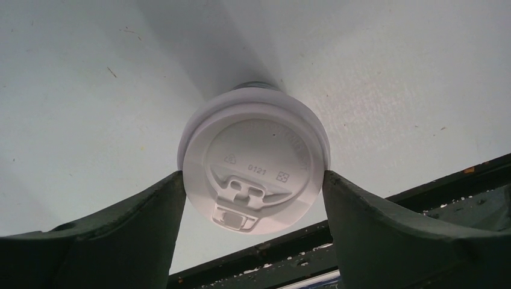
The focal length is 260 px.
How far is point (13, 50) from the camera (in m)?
0.216
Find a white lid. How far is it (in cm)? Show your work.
Pixel: (254, 152)
Edge pixels: (183, 133), (320, 185)
Span in the image = √((320 - 183)² + (185 - 133)²) = 147 px
Real span ≈ 8.2 cm
Depth = focal length × real span / span in the image = 260 × 8.2 / 147 = 14.5 cm
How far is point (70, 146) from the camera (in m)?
0.256
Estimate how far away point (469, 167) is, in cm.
26.1
